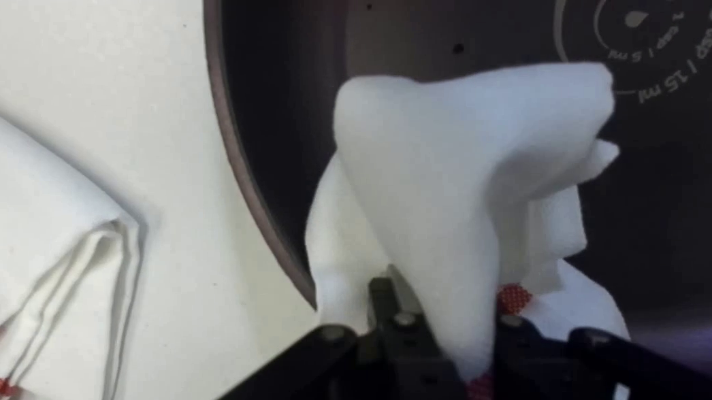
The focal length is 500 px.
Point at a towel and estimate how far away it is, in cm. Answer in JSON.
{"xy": [446, 201], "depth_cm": 11.7}
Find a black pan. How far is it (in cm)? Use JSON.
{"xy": [676, 201], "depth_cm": 19.9}
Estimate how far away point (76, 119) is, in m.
0.256
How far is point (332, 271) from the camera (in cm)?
16.9
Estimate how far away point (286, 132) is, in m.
0.205
